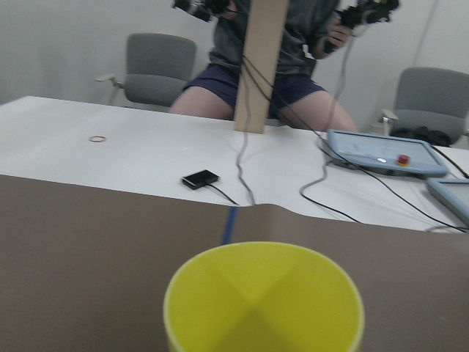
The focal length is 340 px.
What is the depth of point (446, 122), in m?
1.863
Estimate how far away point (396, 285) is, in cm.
36.7
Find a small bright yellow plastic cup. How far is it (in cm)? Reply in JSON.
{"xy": [248, 296], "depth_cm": 16.1}
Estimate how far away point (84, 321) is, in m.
0.292
